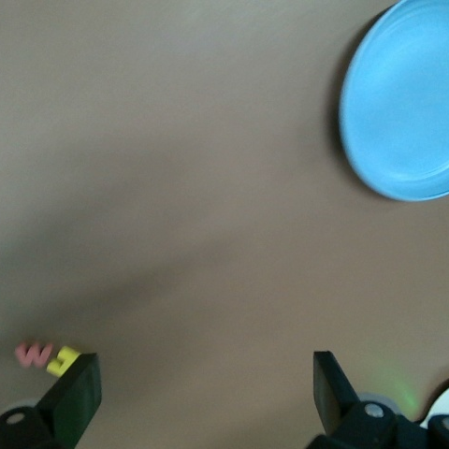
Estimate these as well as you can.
**The gripper needs to line up with the blue plate at pixel column 433, row 105; what side-to-side move does that take? (Unit: centimeters)**
About 21.8cm to the right, I think.

**Robot self-check: advance 50cm in gripper direction; still short of the blue plate at pixel column 433, row 105? (yes/no)**
No.

**Which direction, up or down in its own view, must the hand go to point right at the blue plate at pixel column 433, row 105?**
It's up.

